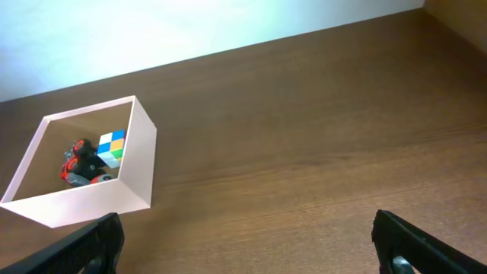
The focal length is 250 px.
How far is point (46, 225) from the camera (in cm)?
44.3
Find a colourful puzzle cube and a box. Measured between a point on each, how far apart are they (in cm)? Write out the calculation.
Colourful puzzle cube: pixel (112, 140), depth ≈ 47.6 cm
Box: pixel (41, 198), depth ≈ 35.8 cm
Difference across the image ≈ 9.3 cm
Depth difference = 47.6 - 35.8 = 11.8 cm
Total distance = √(difference across the image² + depth difference²) = √(9.3² + 11.8²) = 15.0 cm
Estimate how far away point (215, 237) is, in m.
0.38
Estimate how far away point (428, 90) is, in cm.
49.4
